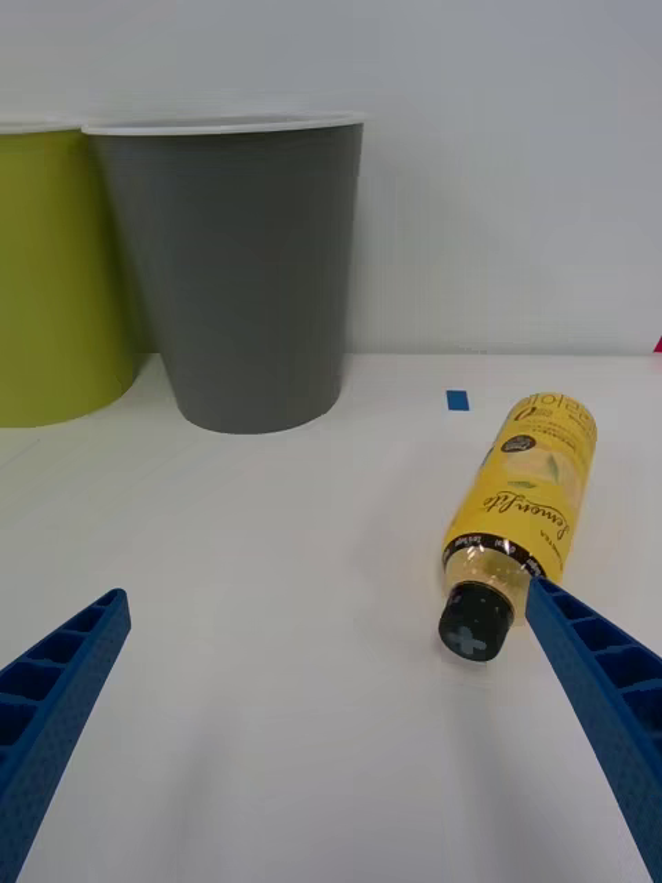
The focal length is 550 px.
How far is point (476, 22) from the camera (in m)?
0.429
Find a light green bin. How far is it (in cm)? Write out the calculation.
Position in the image: (62, 326)
Opposite edges: (66, 130), (66, 418)
Apparent size = 418 - 130 = 288 px
Physical size ~ 22.8 cm
Depth = focal length * physical size / apparent size = 550 * 22.8 / 288 = 43.5 cm
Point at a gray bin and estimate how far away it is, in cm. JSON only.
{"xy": [242, 262], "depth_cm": 37.0}
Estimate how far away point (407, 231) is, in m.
0.523
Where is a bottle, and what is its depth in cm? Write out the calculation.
Position in the image: (524, 507)
Opposite edges: (459, 507), (569, 544)
Apparent size = sqrt((569 - 459)**2 + (544 - 507)**2) = 116 px
Physical size ~ 5.9 cm
Depth = focal length * physical size / apparent size = 550 * 5.9 / 116 = 28.0 cm
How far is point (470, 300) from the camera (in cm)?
55.6
